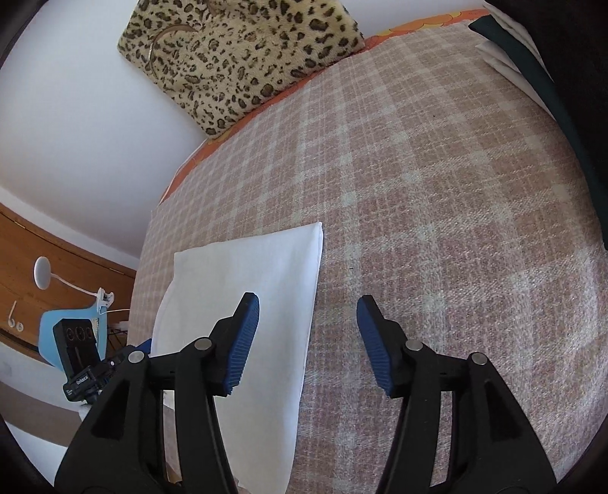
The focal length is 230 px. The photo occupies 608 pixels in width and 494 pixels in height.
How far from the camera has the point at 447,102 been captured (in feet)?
0.442

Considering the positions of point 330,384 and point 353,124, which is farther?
point 353,124

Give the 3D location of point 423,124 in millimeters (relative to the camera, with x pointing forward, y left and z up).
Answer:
(144, -88, 86)

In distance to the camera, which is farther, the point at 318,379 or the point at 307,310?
the point at 307,310

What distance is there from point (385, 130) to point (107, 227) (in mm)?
1533

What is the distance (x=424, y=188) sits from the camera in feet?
0.425

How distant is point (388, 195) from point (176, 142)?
61.8cm

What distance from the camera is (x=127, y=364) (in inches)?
2.22

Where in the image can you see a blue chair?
[49, 329]

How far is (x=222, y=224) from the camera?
0.871 feet

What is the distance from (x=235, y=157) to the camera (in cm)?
31.6

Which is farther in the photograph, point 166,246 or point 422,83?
point 166,246

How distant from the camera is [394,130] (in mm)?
159

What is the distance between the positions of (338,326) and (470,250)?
8.7cm

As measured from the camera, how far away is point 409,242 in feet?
0.410

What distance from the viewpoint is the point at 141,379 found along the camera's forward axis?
0.052m

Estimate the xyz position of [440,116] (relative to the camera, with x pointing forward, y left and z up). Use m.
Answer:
(0.136, -0.101, 0.092)

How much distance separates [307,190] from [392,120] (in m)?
0.092
